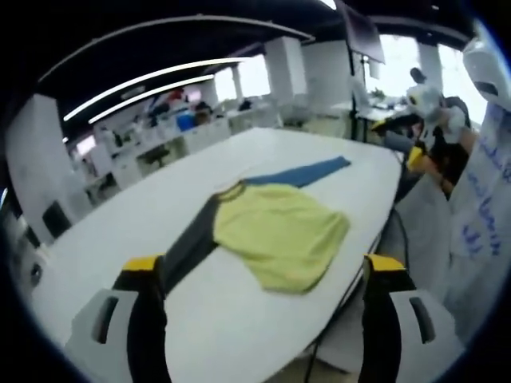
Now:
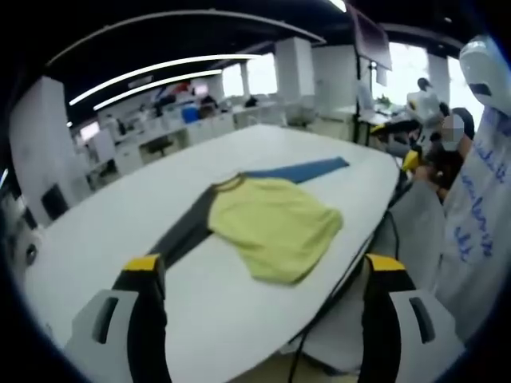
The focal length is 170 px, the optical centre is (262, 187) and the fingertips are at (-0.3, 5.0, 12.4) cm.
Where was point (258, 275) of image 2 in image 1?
[268, 286]
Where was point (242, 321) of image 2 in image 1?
[255, 334]
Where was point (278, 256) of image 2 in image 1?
[286, 265]
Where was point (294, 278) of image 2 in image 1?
[304, 286]
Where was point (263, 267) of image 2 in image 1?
[272, 278]
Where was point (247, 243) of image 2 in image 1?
[254, 254]
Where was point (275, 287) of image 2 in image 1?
[286, 297]
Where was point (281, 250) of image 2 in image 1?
[289, 258]
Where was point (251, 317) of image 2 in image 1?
[264, 329]
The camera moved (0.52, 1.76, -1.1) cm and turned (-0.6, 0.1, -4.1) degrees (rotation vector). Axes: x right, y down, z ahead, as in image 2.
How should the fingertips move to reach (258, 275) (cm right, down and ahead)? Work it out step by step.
Same point in image 1: (268, 286)
Lens distortion: too large to triangulate
Estimated depth ≈ 30.2 cm
Right of the camera ≈ -0.7 cm
Down from the camera ≈ 17.3 cm
Offset = (right, down, depth) − fingertips = (-0.7, 17.3, 30.2) − (-0.3, 5.0, 12.4) = (-0.4, 12.3, 17.8) cm
Between the fingers? no
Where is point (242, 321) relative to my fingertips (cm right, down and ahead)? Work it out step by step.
Same point in image 1: (255, 334)
Lens distortion: too large to triangulate
Estimated depth ≈ 22.6 cm
Right of the camera ≈ -3.5 cm
Down from the camera ≈ 23.5 cm
Offset = (right, down, depth) − fingertips = (-3.5, 23.5, 22.6) − (-0.3, 5.0, 12.4) = (-3.2, 18.5, 10.2) cm
Between the fingers? no
